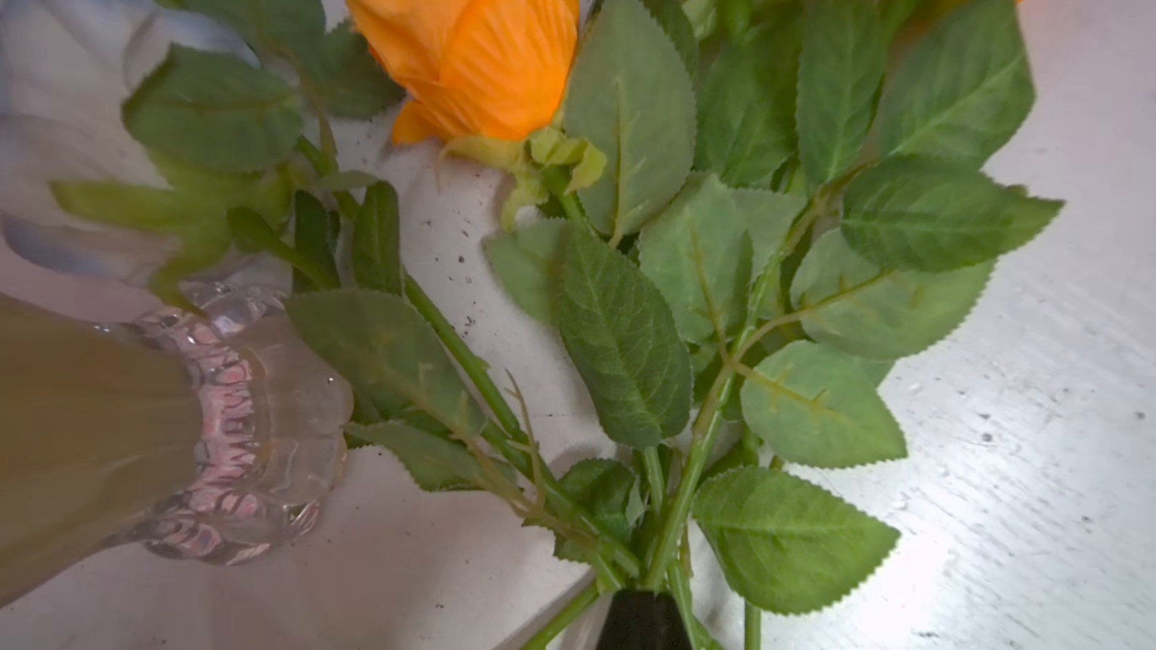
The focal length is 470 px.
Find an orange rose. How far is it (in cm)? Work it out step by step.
Position in the image: (466, 9)
Edge pixels: (367, 40), (576, 40)
Size in pixels = 576 − 367 = 209 px
True size ≈ 5.7 cm
Depth = focal length × true size ÷ size in pixels = 470 × 5.7 ÷ 209 = 12.8 cm
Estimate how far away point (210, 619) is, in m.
0.168
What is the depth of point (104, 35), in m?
0.115
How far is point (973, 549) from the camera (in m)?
0.145
